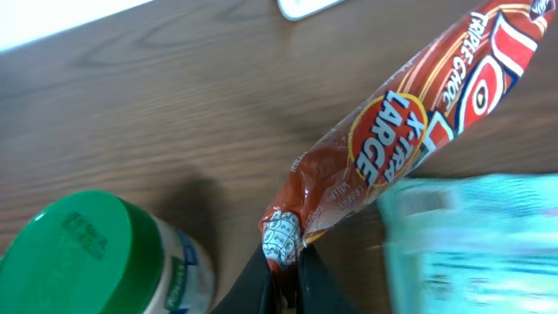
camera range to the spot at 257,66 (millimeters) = 274
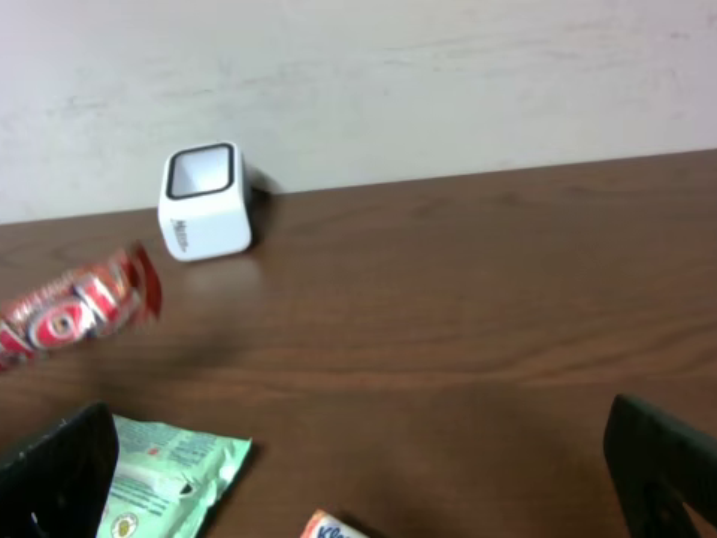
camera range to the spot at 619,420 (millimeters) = 91
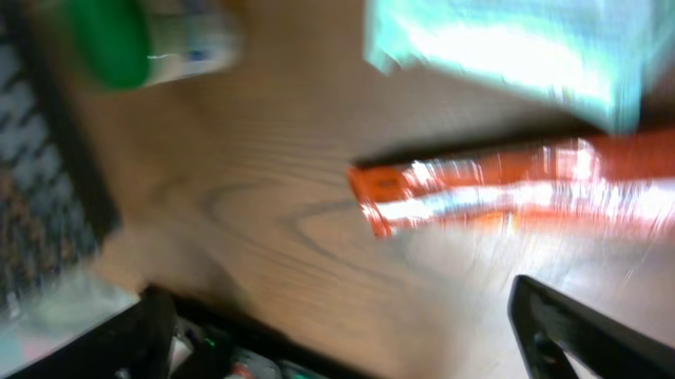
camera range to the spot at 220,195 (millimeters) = 326
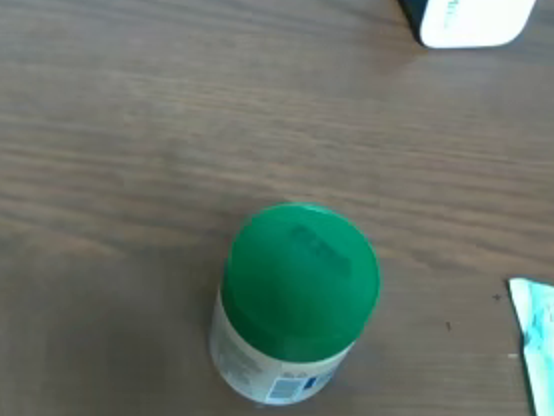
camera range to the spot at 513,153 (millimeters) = 452
